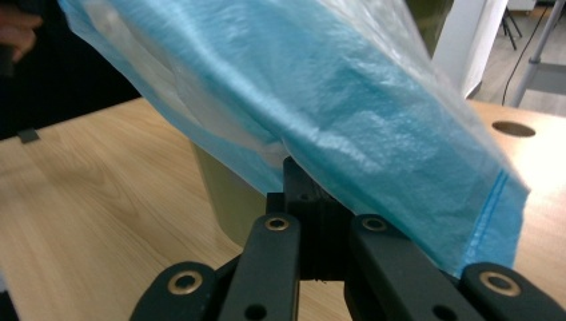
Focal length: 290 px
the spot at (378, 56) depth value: 0.083 m
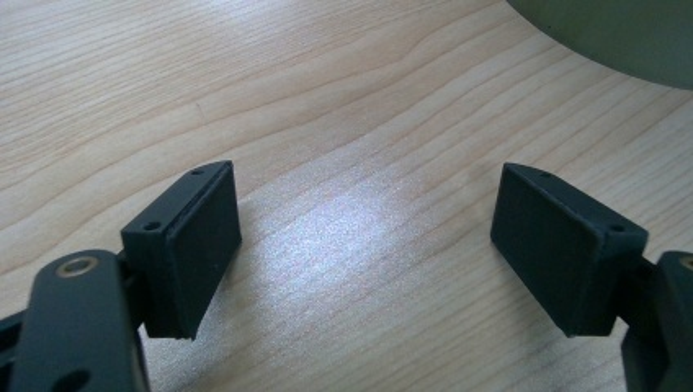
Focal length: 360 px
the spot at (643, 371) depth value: 0.061 m
